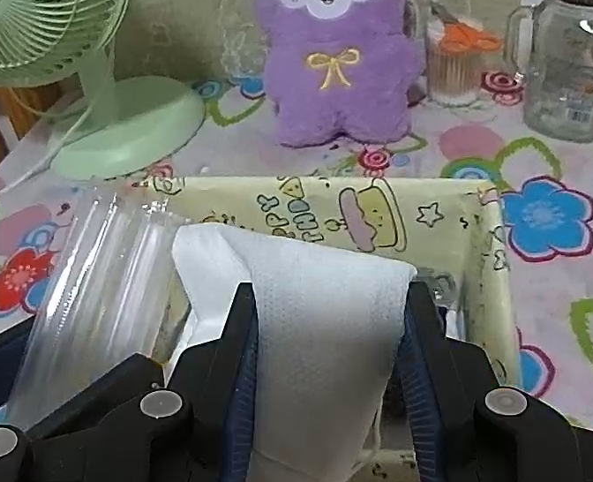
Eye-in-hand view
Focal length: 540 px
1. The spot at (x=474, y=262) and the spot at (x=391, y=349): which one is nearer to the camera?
The spot at (x=391, y=349).
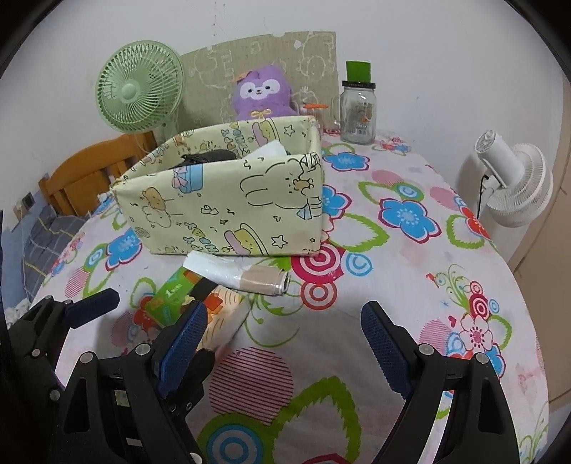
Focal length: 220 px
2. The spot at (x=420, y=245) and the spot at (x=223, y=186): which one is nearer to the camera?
The spot at (x=223, y=186).
